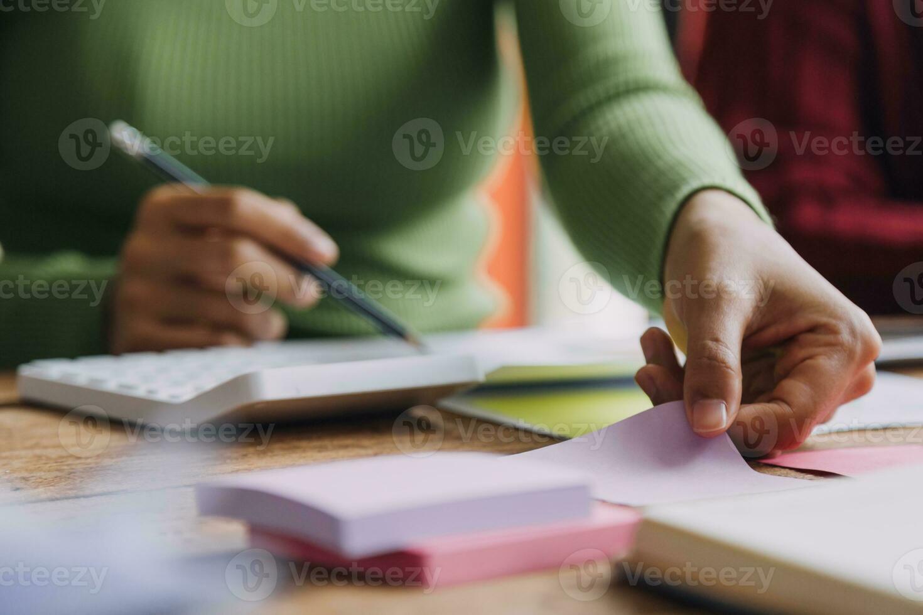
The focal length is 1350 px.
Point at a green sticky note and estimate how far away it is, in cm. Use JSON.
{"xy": [555, 406], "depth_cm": 50.0}
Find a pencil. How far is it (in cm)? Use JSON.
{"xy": [316, 270], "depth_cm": 61.2}
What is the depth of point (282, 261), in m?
0.63
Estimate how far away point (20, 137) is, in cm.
76.4
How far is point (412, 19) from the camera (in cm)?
75.8
